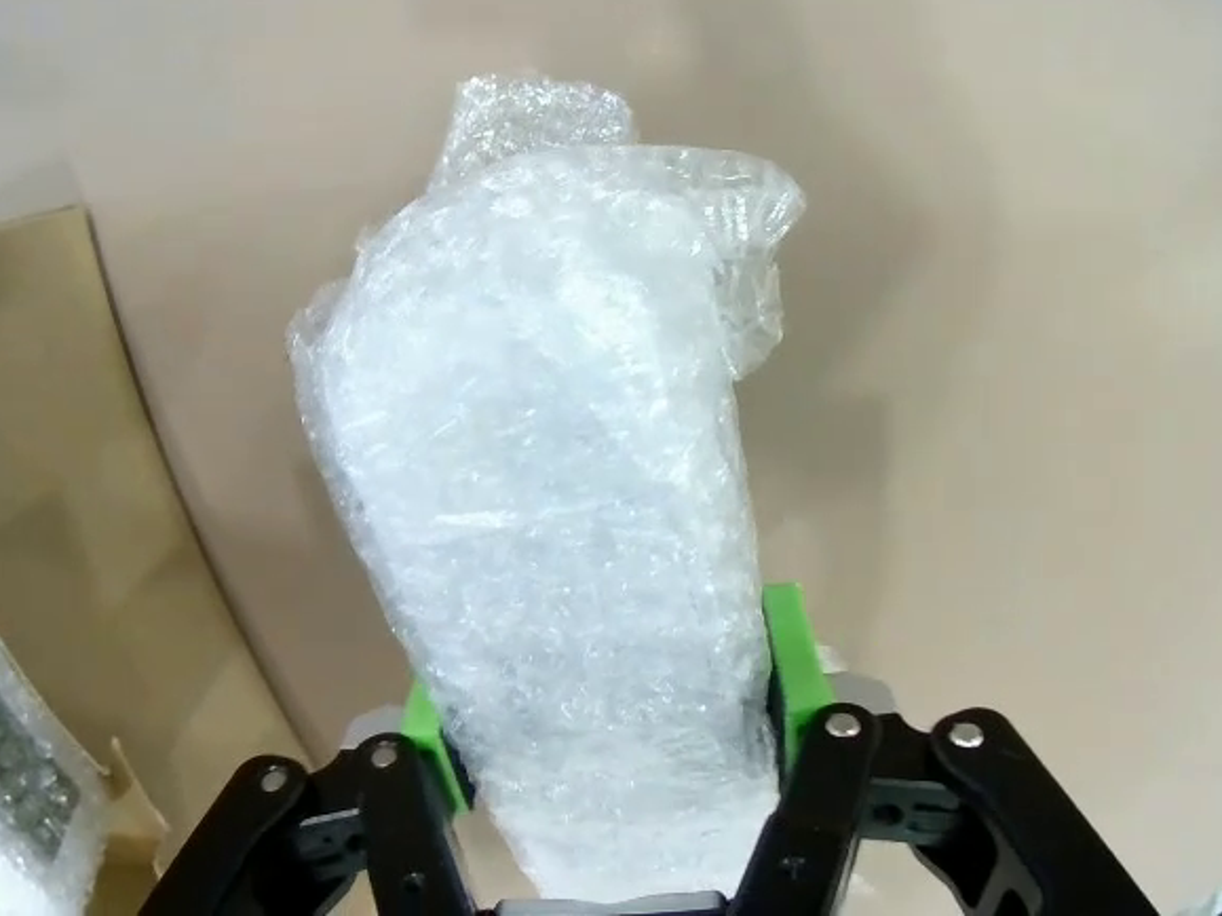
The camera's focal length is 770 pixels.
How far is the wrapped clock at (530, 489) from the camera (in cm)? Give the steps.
Actual size: about 5.8 cm
Opposite edges: (326, 480), (748, 500)
Size in the image = sqrt((748 - 326)^2 + (500 - 480)^2) = 422 px
Distance from the camera = focal length * actual size / size in the image = 770 * 5.8 / 422 = 10.6 cm
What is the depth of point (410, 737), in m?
0.107
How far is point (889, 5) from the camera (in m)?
0.145
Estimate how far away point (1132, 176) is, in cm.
15.8
